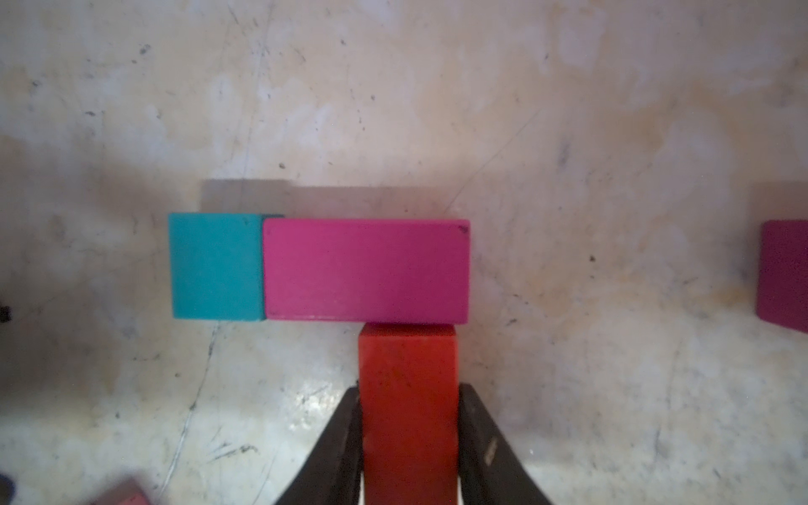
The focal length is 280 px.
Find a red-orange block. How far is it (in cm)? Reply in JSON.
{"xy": [408, 349], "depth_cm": 8.2}
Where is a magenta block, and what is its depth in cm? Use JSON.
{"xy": [366, 270], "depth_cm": 8.2}
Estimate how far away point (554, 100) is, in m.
0.09
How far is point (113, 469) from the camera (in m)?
0.11
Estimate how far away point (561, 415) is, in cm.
9.7
